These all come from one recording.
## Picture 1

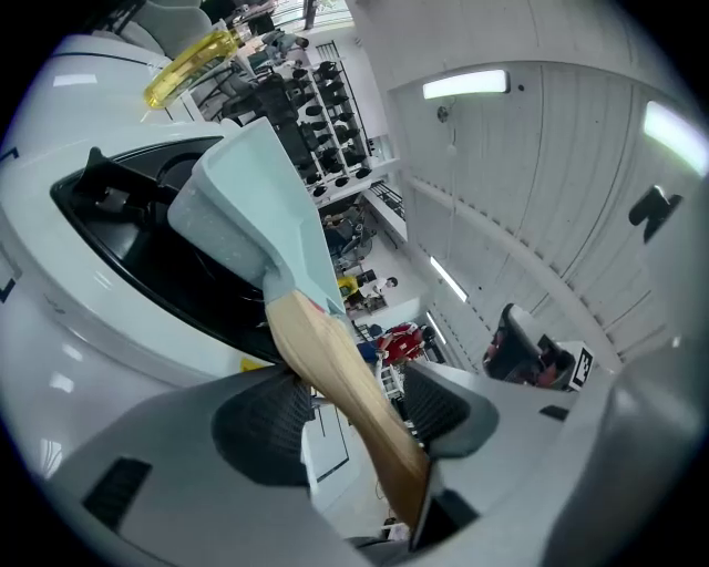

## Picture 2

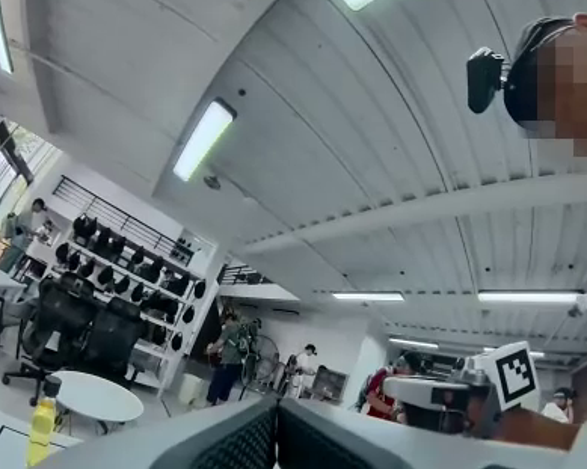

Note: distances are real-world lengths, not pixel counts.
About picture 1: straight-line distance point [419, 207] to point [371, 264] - 2.33 meters
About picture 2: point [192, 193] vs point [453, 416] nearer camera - Point [453, 416]
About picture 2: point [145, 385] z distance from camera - 2.38 meters
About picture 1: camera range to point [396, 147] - 2.78 meters
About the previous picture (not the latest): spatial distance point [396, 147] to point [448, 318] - 4.69 meters
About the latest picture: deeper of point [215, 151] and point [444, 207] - Point [215, 151]
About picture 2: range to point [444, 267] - 2.73 meters
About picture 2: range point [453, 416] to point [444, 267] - 3.12 meters
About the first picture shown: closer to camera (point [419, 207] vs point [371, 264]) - Point [419, 207]
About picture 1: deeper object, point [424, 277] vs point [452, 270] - Point [424, 277]
